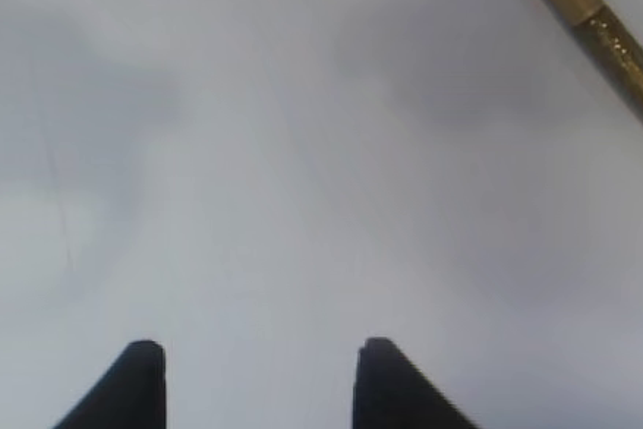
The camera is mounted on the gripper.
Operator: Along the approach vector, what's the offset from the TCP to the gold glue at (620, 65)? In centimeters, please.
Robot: 15.9 centimeters
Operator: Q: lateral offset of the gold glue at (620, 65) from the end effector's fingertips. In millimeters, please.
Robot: right: 130 millimeters
